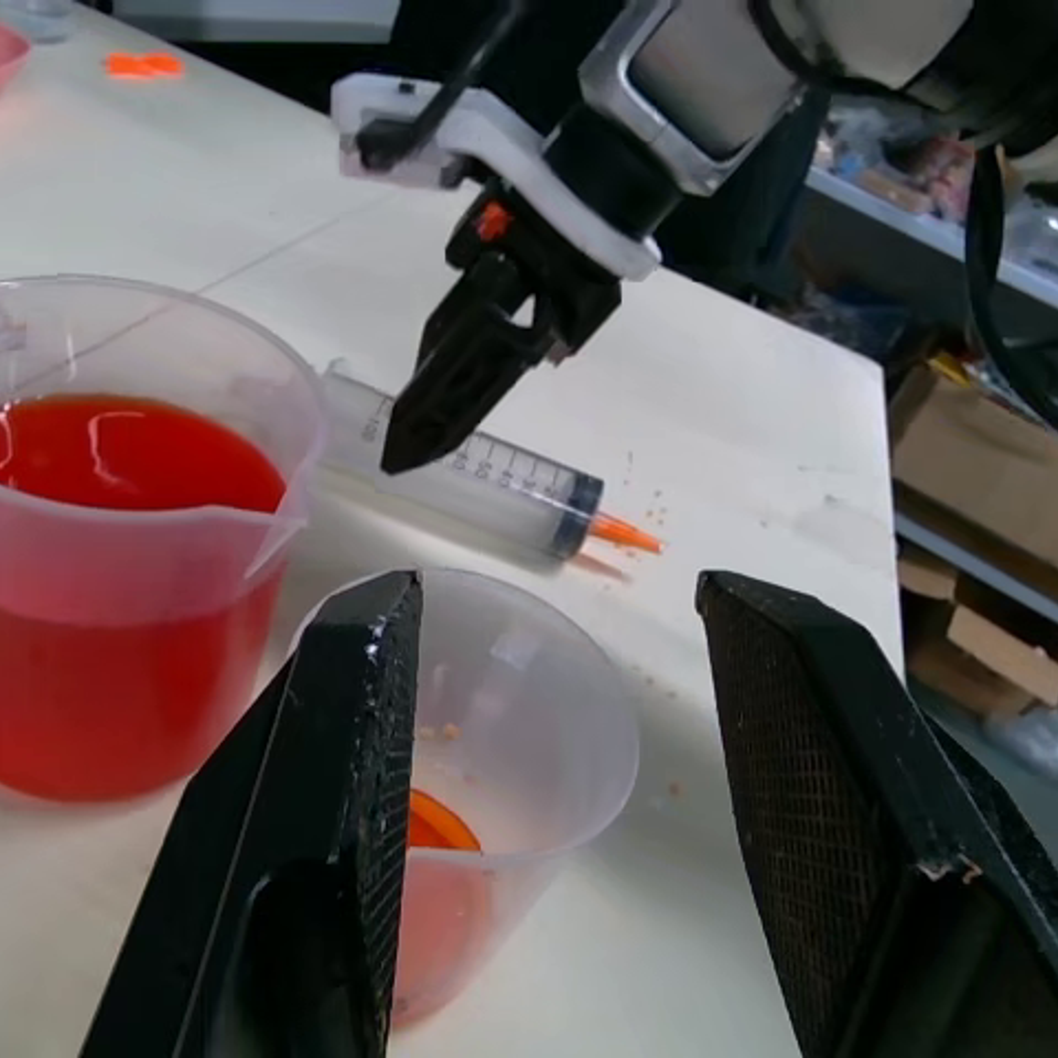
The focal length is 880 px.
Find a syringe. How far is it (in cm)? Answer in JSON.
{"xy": [497, 486], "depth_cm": 36.2}
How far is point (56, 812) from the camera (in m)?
0.236
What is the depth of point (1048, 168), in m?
0.242
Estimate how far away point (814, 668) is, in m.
0.072
